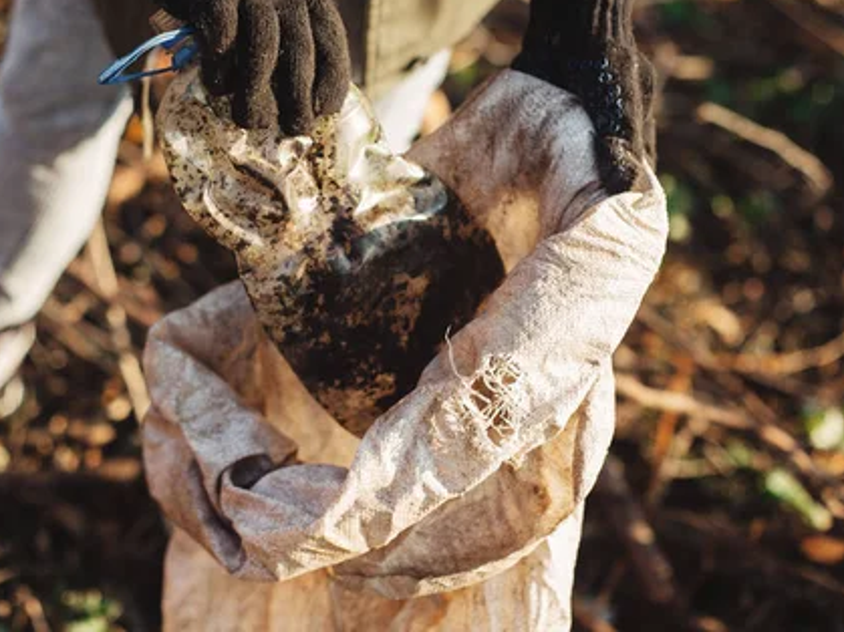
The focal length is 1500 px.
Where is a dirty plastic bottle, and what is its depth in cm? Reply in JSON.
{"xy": [335, 244], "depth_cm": 98.1}
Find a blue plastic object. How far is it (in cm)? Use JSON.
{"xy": [160, 41], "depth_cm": 90.4}
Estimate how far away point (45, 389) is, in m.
1.517
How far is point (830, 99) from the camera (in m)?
1.920
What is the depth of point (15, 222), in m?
1.309
